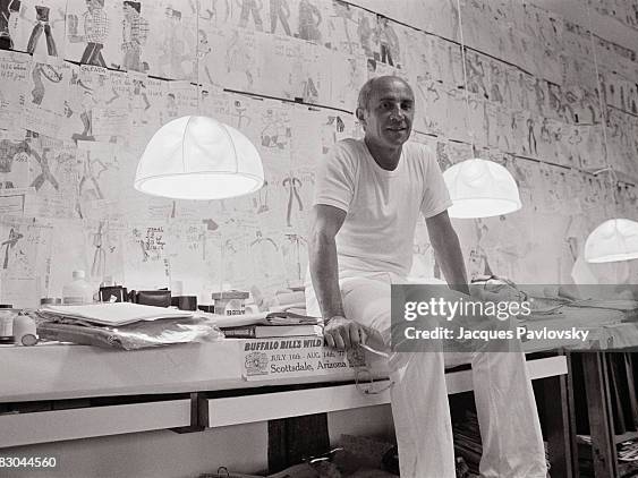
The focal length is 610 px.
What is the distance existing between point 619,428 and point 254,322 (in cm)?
203

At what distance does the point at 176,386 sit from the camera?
1.43m

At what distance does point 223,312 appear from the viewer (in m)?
2.42

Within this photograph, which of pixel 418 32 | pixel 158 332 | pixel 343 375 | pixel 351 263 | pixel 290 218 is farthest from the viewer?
pixel 418 32

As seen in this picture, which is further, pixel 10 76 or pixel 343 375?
pixel 10 76

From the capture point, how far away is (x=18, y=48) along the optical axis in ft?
7.74

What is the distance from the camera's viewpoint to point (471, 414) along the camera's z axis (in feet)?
9.10

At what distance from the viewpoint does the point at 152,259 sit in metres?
2.54

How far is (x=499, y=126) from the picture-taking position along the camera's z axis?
4.12 metres

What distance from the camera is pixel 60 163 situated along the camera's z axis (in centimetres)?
239

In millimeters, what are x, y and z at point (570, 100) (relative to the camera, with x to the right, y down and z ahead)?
(1993, -1099, 4773)

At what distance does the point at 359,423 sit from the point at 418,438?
52.4 inches

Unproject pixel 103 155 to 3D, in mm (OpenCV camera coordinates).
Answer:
(-876, -339, 2483)

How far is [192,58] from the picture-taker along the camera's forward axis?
278 cm

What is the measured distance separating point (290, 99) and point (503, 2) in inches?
86.5

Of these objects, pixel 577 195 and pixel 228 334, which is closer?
pixel 228 334

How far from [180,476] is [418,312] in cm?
120

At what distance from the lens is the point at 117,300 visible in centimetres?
221

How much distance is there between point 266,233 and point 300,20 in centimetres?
117

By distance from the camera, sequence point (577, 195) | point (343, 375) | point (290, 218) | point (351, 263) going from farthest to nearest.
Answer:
point (577, 195)
point (290, 218)
point (351, 263)
point (343, 375)

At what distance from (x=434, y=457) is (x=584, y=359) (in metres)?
1.38

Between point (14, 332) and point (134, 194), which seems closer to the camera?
point (14, 332)

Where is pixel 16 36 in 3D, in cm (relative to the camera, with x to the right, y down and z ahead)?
(-117, -78, 236)
